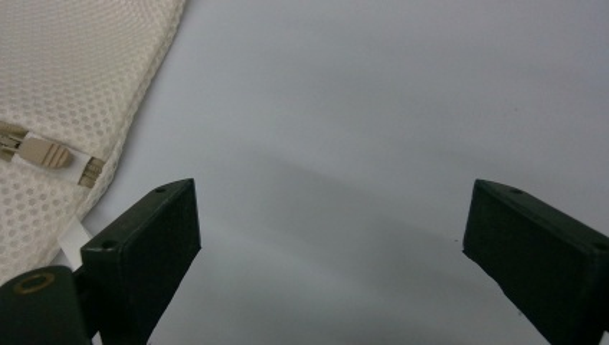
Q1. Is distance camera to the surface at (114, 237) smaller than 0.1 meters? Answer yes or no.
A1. Yes

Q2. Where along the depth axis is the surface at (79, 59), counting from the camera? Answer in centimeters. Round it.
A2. 15 centimeters

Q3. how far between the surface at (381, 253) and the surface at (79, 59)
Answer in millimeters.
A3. 171 millimeters

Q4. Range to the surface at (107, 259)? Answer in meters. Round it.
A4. 0.06 meters

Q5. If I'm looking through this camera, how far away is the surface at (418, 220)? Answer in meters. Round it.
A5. 0.13 meters

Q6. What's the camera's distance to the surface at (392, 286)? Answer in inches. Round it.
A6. 5 inches

